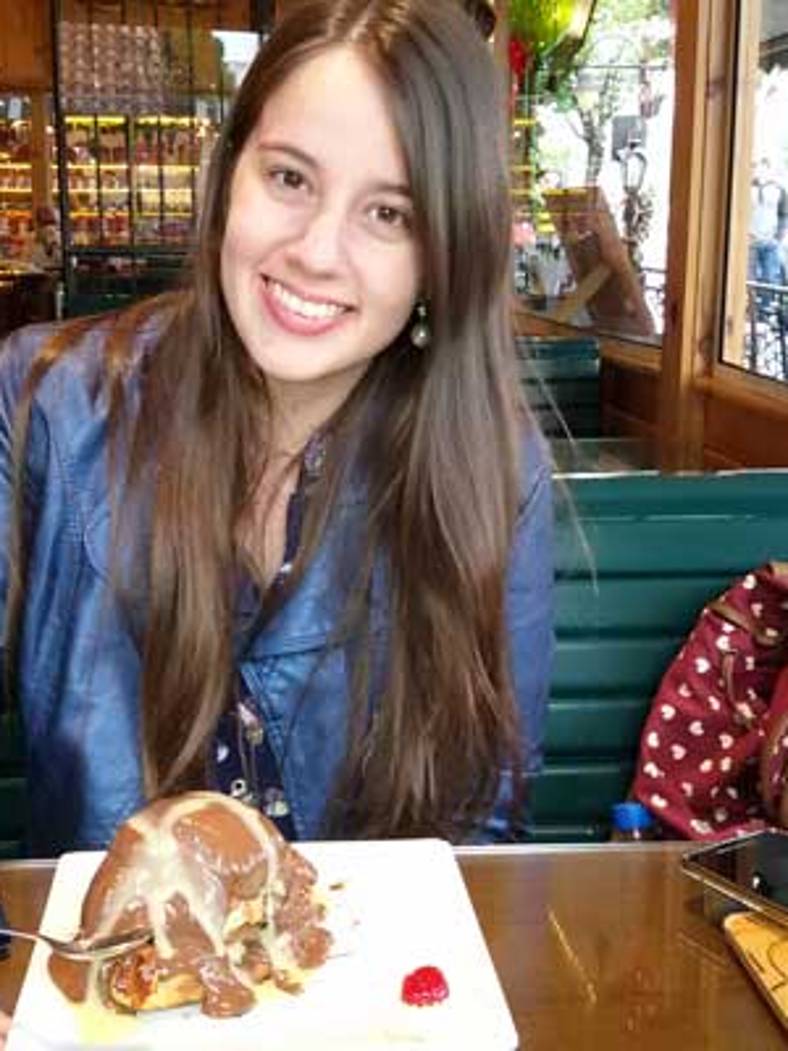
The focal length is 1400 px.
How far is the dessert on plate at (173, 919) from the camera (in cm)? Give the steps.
Endpoints: (49, 946), (332, 946)
Real size ≈ 16.2 cm
Size in pixels = 332 − 49 = 283 px
Distance = focal length × real size / size in pixels = 1400 × 16.2 / 283 = 80.1 cm
